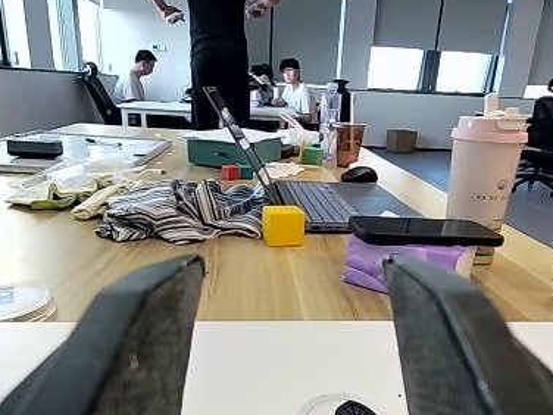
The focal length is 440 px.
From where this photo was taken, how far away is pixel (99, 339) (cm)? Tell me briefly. The estimated depth of pixel (99, 339) from the camera is 6.4 cm.
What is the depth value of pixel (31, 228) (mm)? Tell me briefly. Pixel (31, 228) has a depth from the camera of 569 mm.
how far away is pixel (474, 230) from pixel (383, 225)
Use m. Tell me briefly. Straight-line distance, pixel (383, 225) to pixel (474, 230): 0.097 m.
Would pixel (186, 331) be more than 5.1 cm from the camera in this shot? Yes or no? Yes
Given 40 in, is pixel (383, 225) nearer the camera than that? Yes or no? Yes
